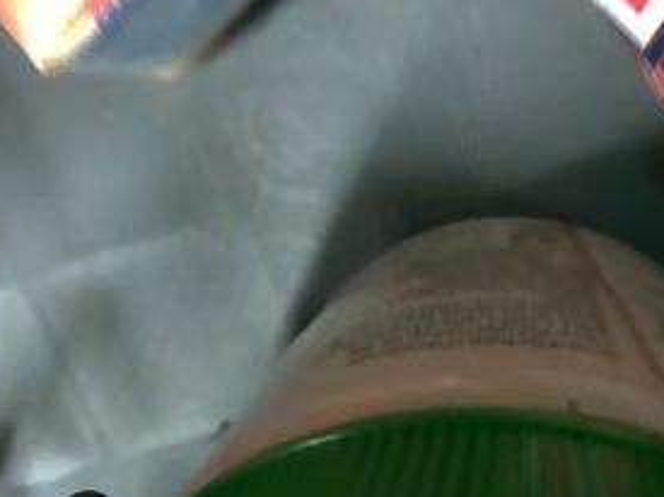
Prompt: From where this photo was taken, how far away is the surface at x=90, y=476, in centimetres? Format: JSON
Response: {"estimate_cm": 14}

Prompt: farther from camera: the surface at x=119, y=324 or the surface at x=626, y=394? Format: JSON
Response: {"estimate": "surface at x=119, y=324"}

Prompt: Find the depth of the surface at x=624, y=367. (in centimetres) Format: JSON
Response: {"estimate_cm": 7}

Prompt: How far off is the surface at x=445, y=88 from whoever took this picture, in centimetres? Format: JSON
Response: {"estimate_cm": 11}

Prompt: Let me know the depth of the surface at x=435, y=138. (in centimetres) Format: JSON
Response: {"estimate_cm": 11}

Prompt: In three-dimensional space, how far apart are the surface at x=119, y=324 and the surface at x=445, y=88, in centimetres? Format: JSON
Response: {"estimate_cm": 6}

